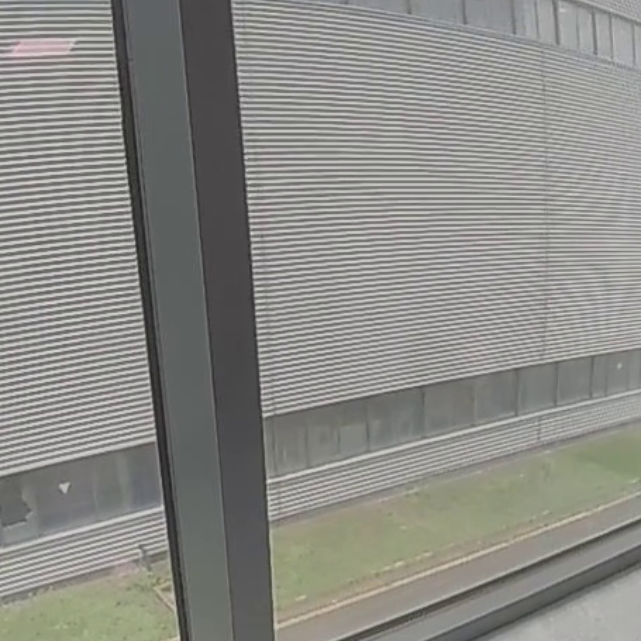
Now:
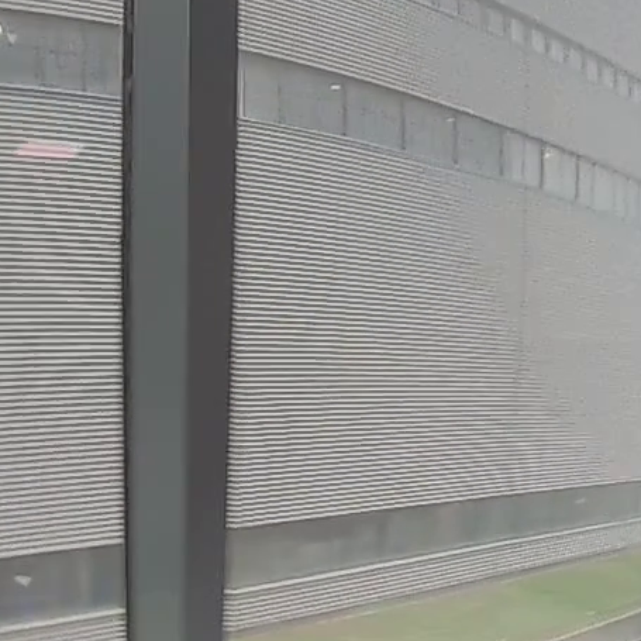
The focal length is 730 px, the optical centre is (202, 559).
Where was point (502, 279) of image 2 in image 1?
[521, 140]
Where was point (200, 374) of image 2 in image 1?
[221, 261]
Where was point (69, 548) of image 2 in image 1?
[107, 451]
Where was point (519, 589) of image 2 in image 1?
[559, 457]
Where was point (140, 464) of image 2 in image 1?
[168, 358]
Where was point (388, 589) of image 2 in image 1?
[427, 464]
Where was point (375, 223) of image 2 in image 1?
[385, 92]
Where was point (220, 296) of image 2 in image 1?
[233, 180]
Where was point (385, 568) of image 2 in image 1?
[423, 443]
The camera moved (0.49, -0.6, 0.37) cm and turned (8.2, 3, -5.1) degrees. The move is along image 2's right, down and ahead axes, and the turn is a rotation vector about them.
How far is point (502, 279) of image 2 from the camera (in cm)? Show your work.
In image 1: (521, 140)
Lens distortion: too large to triangulate
Depth ≈ 113.5 cm
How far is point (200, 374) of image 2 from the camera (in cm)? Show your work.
In image 1: (221, 261)
Lens distortion: too large to triangulate
Depth ≈ 79.8 cm
